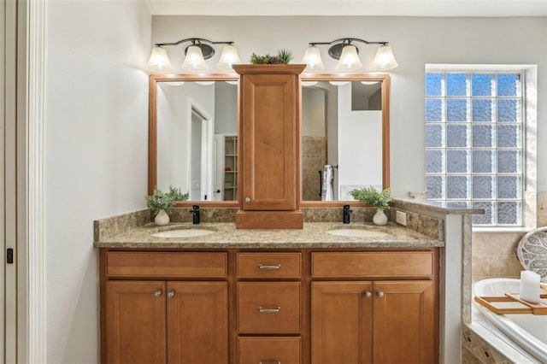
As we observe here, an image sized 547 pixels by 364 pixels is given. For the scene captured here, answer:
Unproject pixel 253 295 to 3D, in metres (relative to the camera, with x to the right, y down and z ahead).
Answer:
(-0.10, 0.58, 1.38)

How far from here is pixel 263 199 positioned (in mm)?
1762

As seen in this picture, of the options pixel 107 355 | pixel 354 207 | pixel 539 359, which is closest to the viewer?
pixel 539 359

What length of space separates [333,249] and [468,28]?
1987 mm

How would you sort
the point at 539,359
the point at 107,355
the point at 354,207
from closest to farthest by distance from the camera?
the point at 539,359, the point at 107,355, the point at 354,207

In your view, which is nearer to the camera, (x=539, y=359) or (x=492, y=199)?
(x=539, y=359)

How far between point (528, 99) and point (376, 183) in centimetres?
131

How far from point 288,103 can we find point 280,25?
0.74 meters

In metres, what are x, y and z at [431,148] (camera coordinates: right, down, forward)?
(1.20, -0.26, 2.05)

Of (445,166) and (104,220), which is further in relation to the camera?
(445,166)

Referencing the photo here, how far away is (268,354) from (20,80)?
1593 millimetres

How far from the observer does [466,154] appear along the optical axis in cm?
206

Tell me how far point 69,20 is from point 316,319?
71.0 inches

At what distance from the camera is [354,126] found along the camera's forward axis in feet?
6.51

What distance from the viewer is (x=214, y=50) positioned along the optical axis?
6.64 feet

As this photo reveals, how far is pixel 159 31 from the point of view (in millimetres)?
2025

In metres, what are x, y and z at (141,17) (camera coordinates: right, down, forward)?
(-0.92, -1.14, 1.87)

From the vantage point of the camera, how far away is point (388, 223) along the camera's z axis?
191cm

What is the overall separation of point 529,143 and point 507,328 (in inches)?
58.2

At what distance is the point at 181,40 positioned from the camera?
2.01 meters

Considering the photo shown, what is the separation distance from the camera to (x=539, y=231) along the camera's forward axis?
1894mm

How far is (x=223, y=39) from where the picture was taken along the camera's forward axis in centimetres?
203

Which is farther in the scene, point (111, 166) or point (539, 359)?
point (111, 166)
